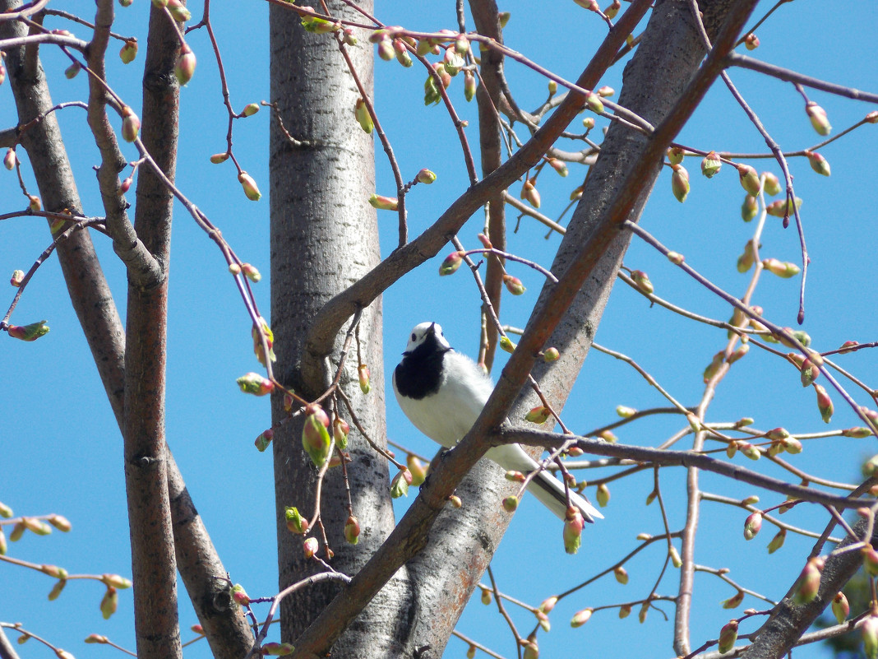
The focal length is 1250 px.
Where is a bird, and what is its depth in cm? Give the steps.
Location: (459, 407)
Opposite edges: (405, 350), (592, 521)
Size in the image = √((592 - 405)² + (521 - 350)²) = 253 px
Real size ≈ 15.8 cm
Depth = focal length × real size / size in the image = 1250 × 15.8 / 253 = 78.1 cm
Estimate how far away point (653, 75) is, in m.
0.646
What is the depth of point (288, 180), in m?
0.638
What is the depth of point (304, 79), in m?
0.654
